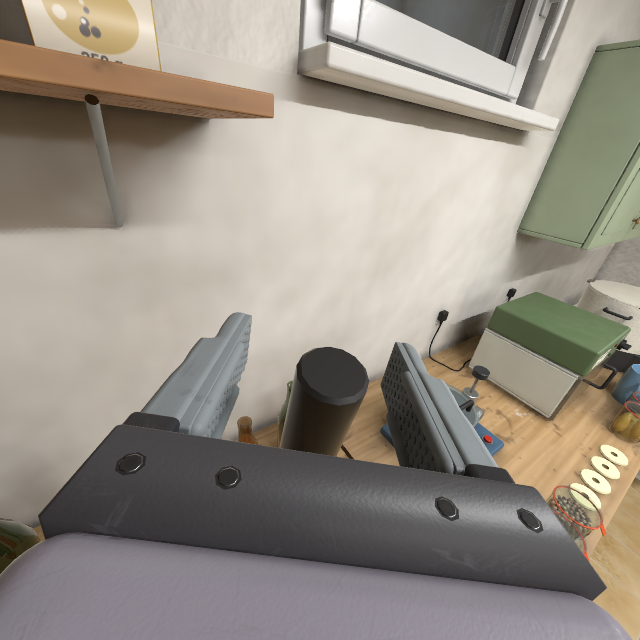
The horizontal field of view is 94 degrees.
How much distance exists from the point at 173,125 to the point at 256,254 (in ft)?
0.791

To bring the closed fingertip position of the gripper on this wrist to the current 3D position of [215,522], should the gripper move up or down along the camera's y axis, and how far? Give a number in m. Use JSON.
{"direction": "down", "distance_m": 0.016}

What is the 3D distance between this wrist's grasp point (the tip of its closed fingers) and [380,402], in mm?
899

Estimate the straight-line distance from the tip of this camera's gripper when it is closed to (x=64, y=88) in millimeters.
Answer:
285

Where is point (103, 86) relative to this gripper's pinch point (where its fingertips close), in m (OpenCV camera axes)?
(-0.163, -0.192, 0.068)

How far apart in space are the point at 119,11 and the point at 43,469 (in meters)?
0.729

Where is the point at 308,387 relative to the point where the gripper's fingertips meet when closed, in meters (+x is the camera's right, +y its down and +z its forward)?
(-0.004, 0.005, -0.059)

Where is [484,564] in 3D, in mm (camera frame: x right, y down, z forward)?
(28, 42, 50)

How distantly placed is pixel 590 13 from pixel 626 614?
2.212m

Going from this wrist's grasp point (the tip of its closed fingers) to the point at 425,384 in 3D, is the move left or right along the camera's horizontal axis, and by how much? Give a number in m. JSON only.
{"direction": "right", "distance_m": 0.042}

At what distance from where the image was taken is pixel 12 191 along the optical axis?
1.214ft

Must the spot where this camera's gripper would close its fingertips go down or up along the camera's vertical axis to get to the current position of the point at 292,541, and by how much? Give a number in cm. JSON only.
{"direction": "down", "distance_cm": 1.9}

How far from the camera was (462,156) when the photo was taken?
793 mm

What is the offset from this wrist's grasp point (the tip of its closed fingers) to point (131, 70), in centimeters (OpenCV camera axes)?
(-14.4, -20.7, 7.2)

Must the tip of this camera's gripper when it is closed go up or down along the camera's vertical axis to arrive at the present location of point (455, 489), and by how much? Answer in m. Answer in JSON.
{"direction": "down", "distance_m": 0.020}

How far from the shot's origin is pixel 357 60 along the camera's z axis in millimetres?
448

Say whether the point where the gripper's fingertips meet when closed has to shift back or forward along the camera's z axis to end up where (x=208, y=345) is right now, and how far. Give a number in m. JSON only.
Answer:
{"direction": "back", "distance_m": 0.042}

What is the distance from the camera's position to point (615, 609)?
1.259m

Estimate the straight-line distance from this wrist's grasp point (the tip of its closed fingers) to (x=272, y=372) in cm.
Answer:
65.6

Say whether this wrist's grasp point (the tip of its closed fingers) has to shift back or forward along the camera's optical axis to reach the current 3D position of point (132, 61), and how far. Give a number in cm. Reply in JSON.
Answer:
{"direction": "forward", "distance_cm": 13.9}
